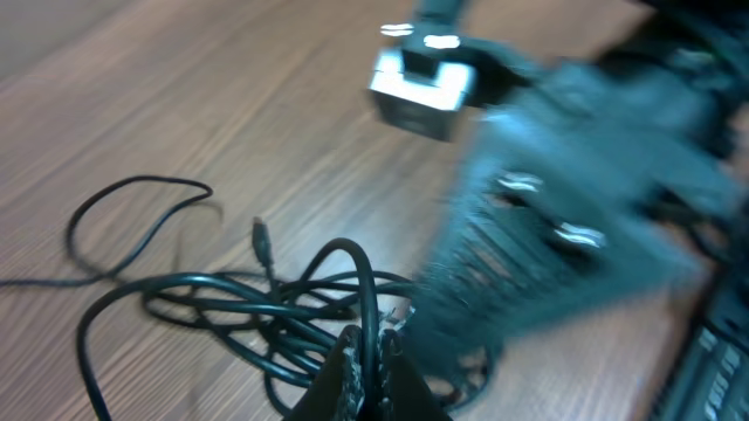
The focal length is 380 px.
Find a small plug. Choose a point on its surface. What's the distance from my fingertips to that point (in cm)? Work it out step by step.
Where the fingertips would meet: at (371, 345), depth ≈ 9.5 cm
Small plug: at (261, 239), depth ≈ 36.7 cm
Ahead = object depth - fingertip depth = 36.7 - 9.5 = 27.2 cm
Right of the fingertips ≈ -10.9 cm
Down from the fingertips ≈ -0.7 cm
Straight-line distance = √(ahead² + right² + down²) = √(27.2² + (-10.9)² + (-0.7)²) = 29.3 cm
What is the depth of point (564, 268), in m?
0.109
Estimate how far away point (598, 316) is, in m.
0.337
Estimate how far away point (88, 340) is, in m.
0.329
